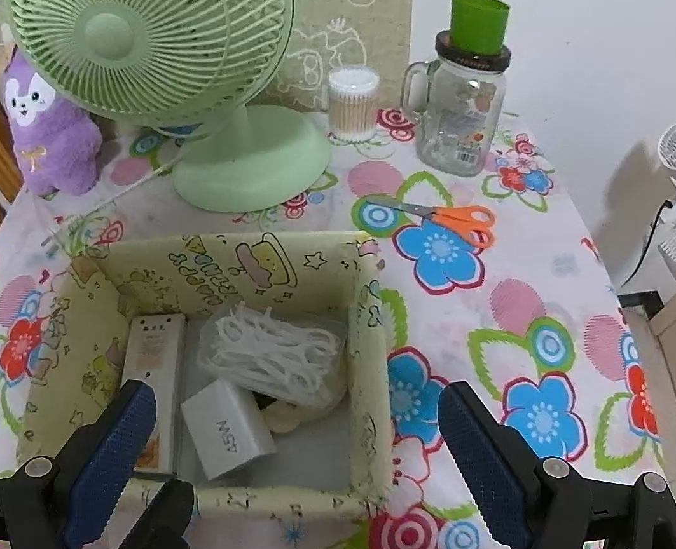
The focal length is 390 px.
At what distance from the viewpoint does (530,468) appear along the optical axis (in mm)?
72

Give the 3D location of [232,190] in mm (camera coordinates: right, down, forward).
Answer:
(-103, -83, 370)

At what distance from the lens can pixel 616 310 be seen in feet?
1.003

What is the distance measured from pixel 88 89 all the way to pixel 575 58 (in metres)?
0.580

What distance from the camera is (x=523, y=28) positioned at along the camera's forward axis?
1.273 feet

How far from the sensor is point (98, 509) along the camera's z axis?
6.4 cm

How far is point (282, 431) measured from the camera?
24.0 cm

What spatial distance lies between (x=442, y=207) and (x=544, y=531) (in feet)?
1.122

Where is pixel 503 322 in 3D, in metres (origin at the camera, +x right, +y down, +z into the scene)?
(0.138, 0.039, 0.302)

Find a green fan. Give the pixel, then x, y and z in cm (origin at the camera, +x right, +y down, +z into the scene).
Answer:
(153,29), at (-10.3, -14.4, 17.6)

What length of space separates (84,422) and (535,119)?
0.648 m

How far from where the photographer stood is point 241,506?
141mm

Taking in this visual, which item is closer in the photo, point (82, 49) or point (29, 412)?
point (29, 412)

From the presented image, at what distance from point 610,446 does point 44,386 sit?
402 millimetres

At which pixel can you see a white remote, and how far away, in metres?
[154,353], 0.257 metres

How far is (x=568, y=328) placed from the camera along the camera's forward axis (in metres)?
0.297

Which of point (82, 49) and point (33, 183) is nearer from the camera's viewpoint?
point (82, 49)

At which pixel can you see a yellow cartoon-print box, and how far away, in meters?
(369, 353), 0.188 meters

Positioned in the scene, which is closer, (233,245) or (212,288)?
(233,245)

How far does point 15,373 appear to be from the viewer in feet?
0.875
